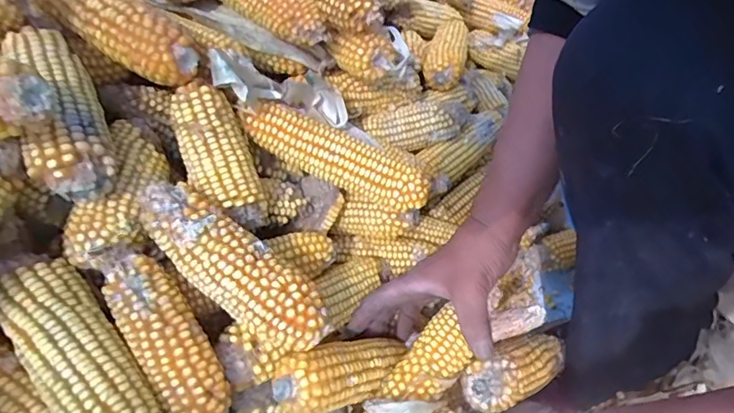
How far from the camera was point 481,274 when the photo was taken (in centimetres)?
37.5

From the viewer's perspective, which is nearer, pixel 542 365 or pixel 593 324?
pixel 593 324

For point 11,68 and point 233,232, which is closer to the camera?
point 11,68

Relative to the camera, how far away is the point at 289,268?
35.6 cm

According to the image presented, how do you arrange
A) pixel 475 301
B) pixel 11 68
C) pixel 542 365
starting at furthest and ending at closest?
pixel 542 365 → pixel 475 301 → pixel 11 68

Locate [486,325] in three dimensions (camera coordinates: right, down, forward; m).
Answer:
(0.093, 0.092, 0.366)

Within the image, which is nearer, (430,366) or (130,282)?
(130,282)

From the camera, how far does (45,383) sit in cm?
31.4

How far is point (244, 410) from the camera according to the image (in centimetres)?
38.5

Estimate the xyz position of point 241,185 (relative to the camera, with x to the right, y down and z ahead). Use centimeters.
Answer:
(-9.1, -1.5, 39.6)

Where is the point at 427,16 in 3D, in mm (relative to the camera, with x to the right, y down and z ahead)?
(90, -269, 713)

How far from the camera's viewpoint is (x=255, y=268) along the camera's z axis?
0.346m

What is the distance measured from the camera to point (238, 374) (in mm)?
357

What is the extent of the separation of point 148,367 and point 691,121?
1.113 ft

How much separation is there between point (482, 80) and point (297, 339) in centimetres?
52.8

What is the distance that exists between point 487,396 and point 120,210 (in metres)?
0.301

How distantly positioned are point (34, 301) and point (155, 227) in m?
0.077

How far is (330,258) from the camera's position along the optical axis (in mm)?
429

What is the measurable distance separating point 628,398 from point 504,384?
0.186m

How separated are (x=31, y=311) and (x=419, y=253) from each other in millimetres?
301

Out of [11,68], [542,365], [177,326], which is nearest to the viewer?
[11,68]

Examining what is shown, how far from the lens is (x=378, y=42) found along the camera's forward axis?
0.474 m

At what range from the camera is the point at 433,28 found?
2.400 feet
